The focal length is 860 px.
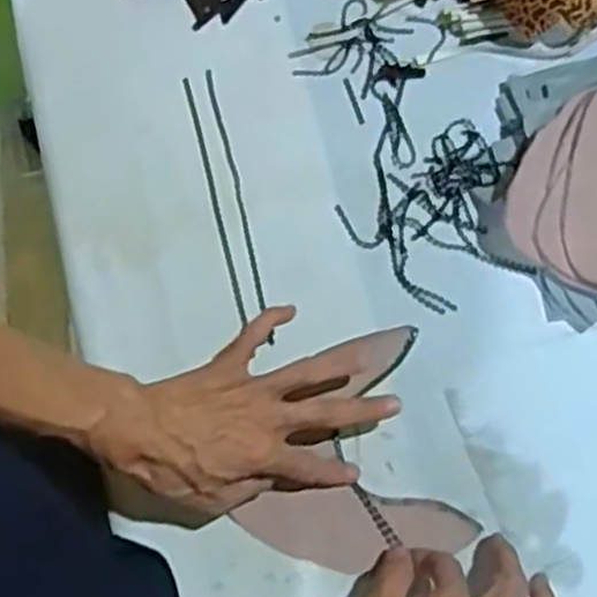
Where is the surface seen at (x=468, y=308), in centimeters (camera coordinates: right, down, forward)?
(13.0, 0.7, 66.3)

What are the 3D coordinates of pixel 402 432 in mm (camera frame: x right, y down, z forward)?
(76, 95, 643)

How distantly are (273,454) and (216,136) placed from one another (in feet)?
0.90

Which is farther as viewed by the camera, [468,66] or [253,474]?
[468,66]

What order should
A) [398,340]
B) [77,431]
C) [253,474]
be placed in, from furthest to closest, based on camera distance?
1. [398,340]
2. [253,474]
3. [77,431]

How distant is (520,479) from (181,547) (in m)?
0.24

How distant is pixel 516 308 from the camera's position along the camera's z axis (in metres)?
0.66

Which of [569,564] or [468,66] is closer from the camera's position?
[569,564]

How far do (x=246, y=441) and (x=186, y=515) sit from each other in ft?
0.31

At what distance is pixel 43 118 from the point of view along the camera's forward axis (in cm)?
70.7

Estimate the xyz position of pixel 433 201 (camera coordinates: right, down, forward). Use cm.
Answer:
(10.9, -7.9, 68.6)

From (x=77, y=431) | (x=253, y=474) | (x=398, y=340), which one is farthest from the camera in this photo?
(x=398, y=340)

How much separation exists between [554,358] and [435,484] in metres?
0.13

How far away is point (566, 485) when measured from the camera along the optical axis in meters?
0.63

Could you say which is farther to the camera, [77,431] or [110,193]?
[110,193]

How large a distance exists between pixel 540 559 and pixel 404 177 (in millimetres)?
295

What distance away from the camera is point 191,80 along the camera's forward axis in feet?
2.34

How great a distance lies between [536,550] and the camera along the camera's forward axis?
2.040 feet

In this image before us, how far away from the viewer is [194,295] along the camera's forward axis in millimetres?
679

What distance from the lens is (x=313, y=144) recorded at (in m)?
0.70

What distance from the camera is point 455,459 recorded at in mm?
635

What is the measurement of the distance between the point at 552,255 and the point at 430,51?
0.686 ft

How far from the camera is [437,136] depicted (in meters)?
0.70
